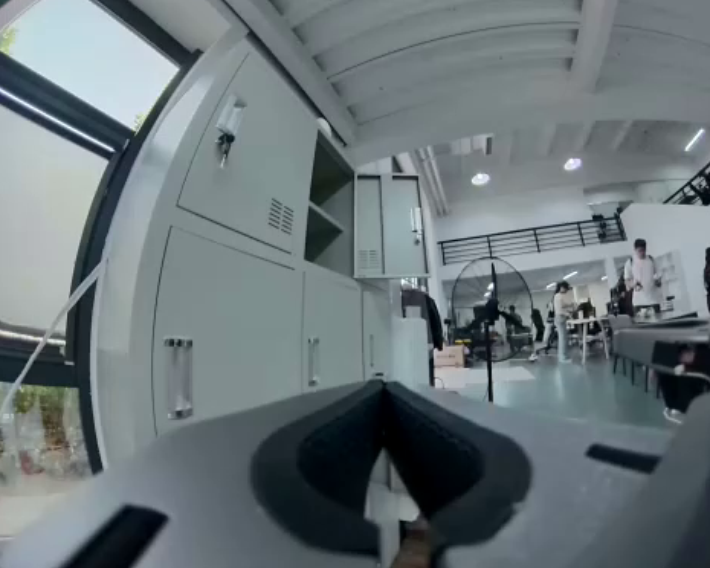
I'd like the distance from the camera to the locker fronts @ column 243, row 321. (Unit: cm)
37.2cm
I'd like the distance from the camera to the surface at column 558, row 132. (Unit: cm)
337.1cm
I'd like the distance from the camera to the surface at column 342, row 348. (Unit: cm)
63.7cm
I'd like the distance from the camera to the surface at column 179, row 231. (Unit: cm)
28.3cm
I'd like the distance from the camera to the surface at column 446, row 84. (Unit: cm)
122.7cm
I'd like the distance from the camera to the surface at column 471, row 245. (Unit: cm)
585.0cm
